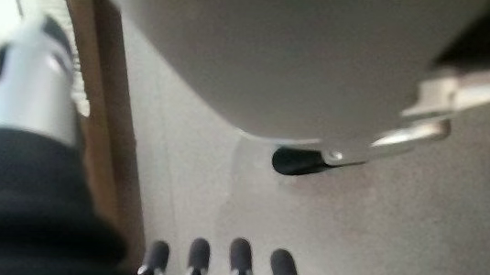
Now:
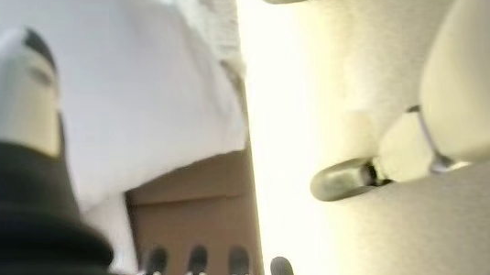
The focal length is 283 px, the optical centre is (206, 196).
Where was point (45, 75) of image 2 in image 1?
on the gripper
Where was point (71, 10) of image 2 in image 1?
out of view
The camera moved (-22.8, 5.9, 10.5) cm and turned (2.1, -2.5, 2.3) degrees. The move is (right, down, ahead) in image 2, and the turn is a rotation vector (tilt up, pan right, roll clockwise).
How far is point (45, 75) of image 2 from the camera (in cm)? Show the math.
Match in image 1: it moves with the camera, so can't triangulate
Depth by eye ≈ 8.1 cm
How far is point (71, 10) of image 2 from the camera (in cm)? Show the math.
Match in image 1: out of view, so can't triangulate
Depth by eye ≈ 23.3 cm
